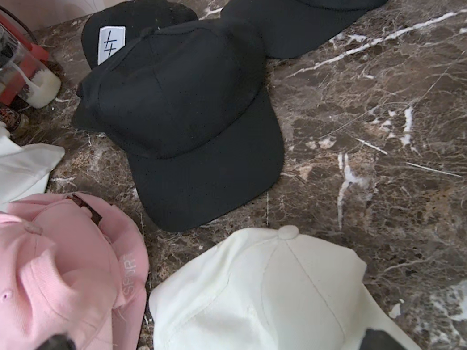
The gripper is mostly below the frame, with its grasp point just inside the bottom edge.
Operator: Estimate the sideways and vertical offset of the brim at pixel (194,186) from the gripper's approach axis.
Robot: Left 2.7 cm and down 5.8 cm.
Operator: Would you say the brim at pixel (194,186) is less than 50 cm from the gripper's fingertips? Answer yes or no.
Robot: Yes.
